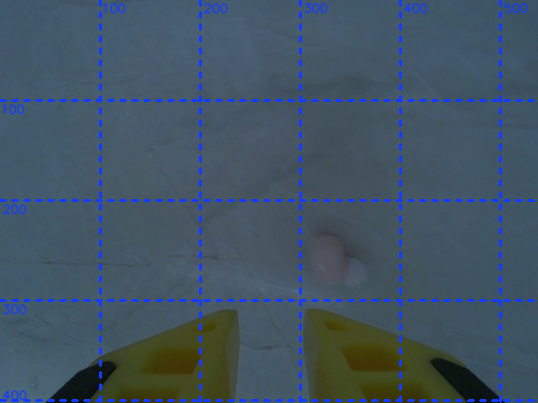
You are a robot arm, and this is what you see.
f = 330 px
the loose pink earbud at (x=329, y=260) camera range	147 millimetres
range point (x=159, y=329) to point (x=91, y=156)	95 millimetres
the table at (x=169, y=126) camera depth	144 millimetres
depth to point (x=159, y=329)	177 millimetres
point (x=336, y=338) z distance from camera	72 millimetres
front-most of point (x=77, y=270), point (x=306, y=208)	point (x=306, y=208)
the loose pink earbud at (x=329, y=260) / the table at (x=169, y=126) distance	92 millimetres
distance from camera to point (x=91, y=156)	155 millimetres
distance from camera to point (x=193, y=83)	137 millimetres
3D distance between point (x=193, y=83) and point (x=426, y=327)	148 millimetres
